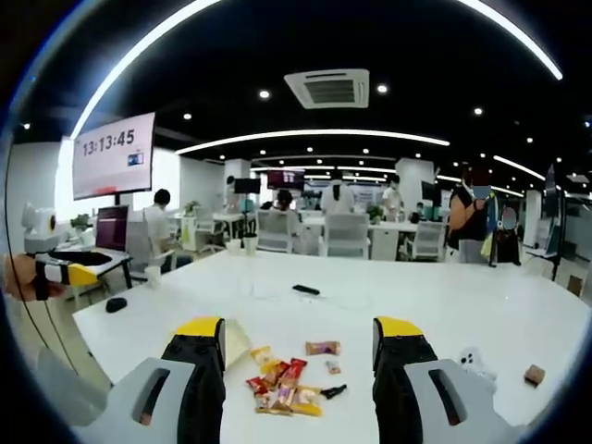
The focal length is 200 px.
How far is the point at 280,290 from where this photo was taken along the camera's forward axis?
2.441ft

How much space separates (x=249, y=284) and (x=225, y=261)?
36.3cm

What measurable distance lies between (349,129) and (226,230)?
345.1cm

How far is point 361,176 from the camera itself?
5.306 m

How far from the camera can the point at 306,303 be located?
0.650 m

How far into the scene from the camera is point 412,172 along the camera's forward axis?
4895 millimetres

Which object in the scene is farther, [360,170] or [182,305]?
[360,170]

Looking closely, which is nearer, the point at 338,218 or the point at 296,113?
the point at 338,218

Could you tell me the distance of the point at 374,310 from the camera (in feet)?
1.943

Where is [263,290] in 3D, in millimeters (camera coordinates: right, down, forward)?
(-141, 242, 740)

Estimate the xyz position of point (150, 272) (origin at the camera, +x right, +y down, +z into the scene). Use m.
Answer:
(-0.610, 0.176, 0.623)

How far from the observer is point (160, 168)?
4102 mm

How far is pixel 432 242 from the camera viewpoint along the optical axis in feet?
8.028

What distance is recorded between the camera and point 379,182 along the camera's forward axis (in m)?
5.184

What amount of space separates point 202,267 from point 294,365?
2.580ft

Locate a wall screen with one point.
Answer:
(115, 155)

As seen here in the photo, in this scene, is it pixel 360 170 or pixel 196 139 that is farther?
pixel 360 170

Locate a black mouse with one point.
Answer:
[116, 304]

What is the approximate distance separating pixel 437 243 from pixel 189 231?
14.855 feet
